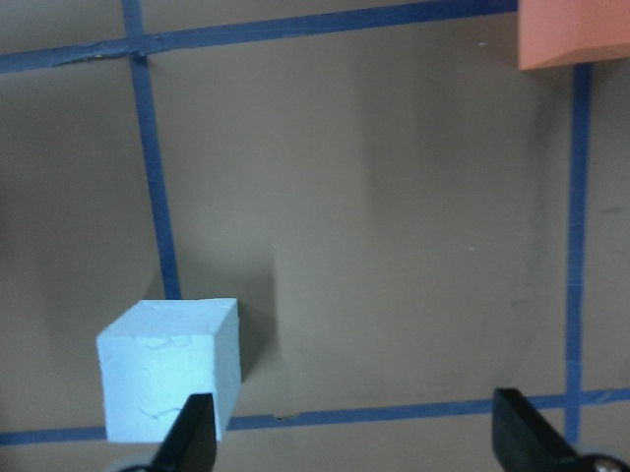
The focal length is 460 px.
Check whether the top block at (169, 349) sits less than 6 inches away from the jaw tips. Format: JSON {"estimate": true}
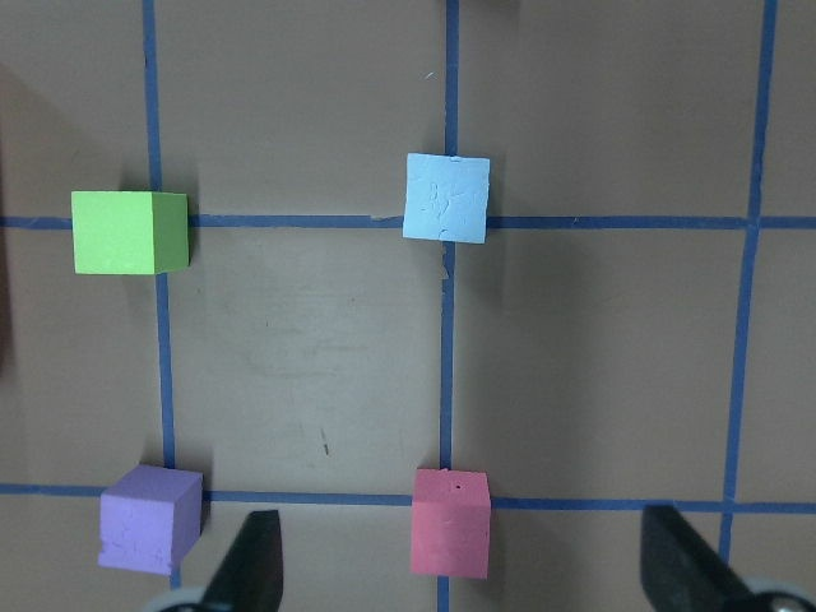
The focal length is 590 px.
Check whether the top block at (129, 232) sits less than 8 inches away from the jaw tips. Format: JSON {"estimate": false}
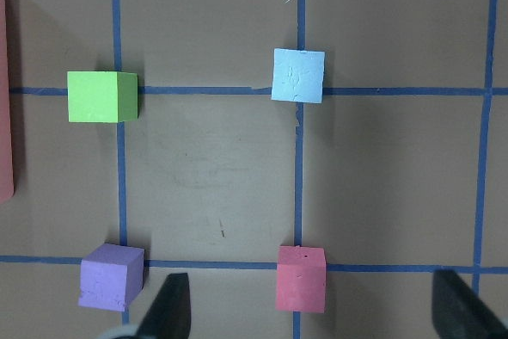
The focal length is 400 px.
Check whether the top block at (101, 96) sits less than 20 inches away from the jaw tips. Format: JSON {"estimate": true}
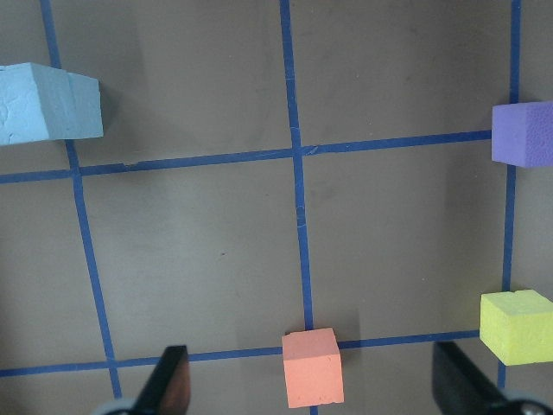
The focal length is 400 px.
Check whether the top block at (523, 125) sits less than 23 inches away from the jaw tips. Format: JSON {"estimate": true}
